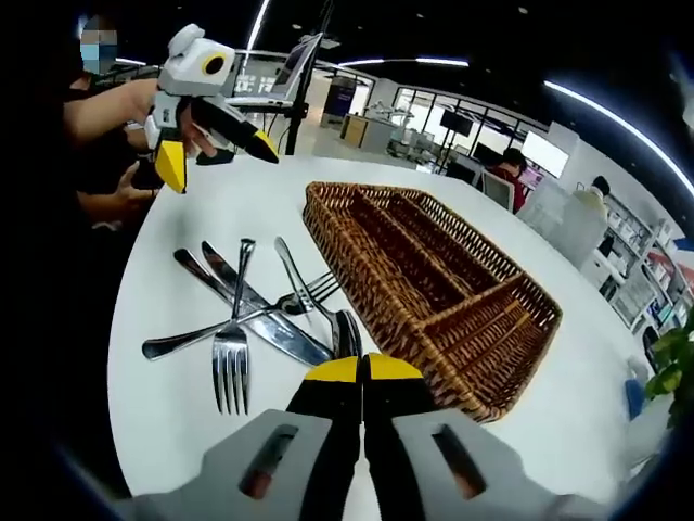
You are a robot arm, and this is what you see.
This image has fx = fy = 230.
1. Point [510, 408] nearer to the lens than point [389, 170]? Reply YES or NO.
YES
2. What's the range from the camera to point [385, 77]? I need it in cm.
490.2
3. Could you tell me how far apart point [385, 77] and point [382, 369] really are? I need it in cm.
684.3
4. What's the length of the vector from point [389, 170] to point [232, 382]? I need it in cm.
72.1
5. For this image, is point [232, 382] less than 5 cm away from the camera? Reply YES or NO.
NO
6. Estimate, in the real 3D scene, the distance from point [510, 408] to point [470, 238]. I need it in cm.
30.6
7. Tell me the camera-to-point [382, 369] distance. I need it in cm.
9.3
